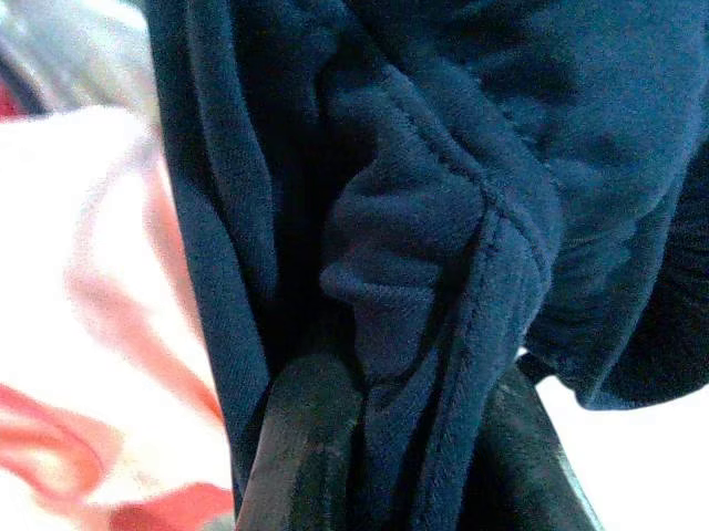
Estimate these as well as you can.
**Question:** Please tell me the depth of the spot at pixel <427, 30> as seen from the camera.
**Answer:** Somewhere near 2.8 inches.

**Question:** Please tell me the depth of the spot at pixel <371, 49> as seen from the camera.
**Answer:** Somewhere near 2.8 inches.

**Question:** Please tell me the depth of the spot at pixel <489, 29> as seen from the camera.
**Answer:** Somewhere near 2.8 inches.

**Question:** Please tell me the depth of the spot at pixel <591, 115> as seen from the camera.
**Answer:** Somewhere near 2.9 inches.

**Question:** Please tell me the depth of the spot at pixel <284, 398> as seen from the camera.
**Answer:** Somewhere near 2.6 inches.

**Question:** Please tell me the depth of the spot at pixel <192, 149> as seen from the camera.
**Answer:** Somewhere near 3.2 inches.

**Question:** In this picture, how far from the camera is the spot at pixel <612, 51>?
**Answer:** It's 2.8 inches away.

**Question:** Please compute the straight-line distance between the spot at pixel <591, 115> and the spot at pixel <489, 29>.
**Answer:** It's about 0.9 inches.

